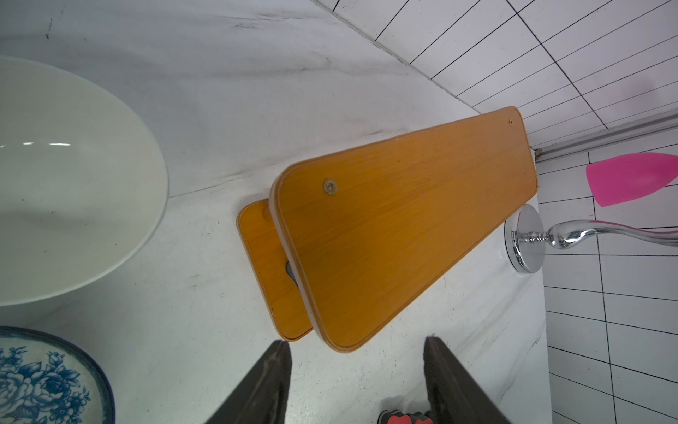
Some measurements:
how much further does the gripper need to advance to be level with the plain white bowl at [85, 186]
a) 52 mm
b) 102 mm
b)
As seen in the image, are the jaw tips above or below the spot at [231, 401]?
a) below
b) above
b)
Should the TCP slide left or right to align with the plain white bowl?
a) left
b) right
a)
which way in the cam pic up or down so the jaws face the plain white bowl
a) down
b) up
b)
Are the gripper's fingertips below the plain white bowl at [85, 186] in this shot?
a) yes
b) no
a)
